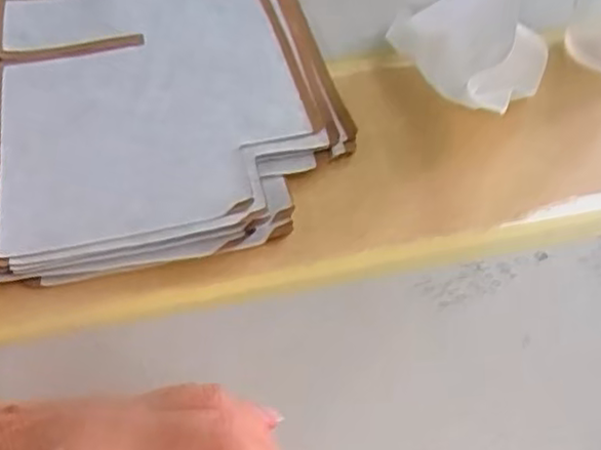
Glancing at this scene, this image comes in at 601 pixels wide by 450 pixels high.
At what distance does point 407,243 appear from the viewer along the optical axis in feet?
1.235

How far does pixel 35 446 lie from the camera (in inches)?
9.69

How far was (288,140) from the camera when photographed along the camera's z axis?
40.9 centimetres

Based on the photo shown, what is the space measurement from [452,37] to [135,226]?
0.232 meters

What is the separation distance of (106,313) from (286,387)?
103 millimetres

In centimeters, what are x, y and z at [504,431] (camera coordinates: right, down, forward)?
(9.2, 9.3, 31.1)

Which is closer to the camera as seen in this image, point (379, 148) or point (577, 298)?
point (577, 298)

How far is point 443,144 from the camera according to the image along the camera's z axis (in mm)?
428

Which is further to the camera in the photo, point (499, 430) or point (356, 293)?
point (356, 293)

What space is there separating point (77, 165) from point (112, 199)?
0.125 ft

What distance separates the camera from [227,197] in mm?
374

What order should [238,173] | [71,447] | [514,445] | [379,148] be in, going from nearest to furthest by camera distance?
[71,447], [514,445], [238,173], [379,148]

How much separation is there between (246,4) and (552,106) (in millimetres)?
222

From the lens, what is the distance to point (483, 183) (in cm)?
40.3

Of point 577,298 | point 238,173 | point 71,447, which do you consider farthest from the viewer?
point 238,173

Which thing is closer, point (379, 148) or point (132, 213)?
point (132, 213)

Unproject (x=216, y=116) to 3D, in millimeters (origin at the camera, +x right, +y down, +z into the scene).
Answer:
(-50, -65, 416)

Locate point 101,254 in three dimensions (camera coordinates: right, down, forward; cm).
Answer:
(-10.2, 1.5, 35.6)

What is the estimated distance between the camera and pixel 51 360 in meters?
0.327

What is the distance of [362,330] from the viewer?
0.339 m

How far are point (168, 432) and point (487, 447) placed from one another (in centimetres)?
14.3

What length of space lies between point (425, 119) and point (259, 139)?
0.113m

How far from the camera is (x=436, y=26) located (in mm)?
446
